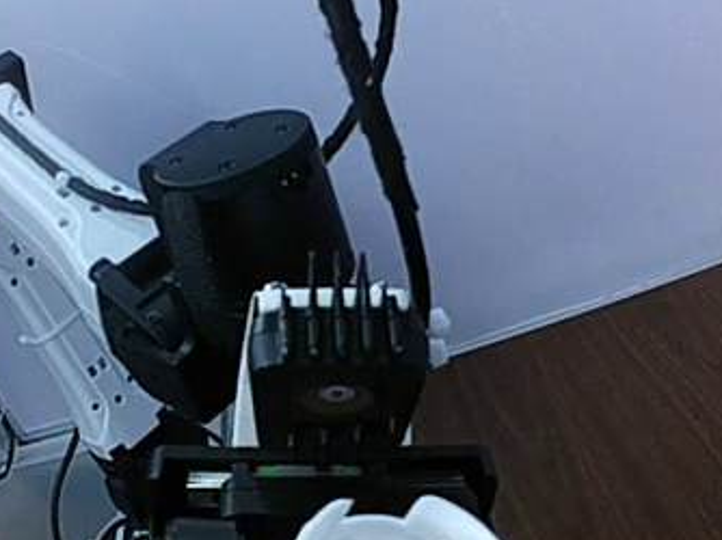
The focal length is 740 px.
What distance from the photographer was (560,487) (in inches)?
22.62

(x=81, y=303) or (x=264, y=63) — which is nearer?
(x=81, y=303)

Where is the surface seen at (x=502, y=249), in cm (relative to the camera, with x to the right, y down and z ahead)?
(14.9, -2.1, 76.2)

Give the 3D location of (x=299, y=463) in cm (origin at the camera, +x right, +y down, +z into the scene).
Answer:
(-1.6, 5.2, 19.3)

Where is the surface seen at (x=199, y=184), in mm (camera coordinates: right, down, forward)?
(-50, -27, 225)

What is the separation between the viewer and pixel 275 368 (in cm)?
14.2

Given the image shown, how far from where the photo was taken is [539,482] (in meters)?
0.58

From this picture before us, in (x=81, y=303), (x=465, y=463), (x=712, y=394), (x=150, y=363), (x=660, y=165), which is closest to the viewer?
(x=465, y=463)

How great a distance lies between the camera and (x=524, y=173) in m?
0.72

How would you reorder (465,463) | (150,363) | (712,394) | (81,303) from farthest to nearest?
(712,394) → (81,303) → (150,363) → (465,463)

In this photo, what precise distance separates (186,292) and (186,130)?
410 mm

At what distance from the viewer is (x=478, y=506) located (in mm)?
204

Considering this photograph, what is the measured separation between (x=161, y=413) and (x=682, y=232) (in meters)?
0.60

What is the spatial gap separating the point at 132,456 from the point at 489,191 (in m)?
0.42

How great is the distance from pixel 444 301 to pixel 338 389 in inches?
25.17

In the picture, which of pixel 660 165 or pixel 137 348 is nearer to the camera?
pixel 137 348

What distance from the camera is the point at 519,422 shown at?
0.65 meters

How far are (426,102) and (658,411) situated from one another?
35.3cm

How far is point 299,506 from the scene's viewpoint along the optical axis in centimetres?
18.5

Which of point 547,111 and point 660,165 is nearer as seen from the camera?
point 547,111

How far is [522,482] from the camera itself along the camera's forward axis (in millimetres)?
591

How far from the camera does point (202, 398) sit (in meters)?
0.30

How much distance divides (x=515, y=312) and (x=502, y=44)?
30.0 cm
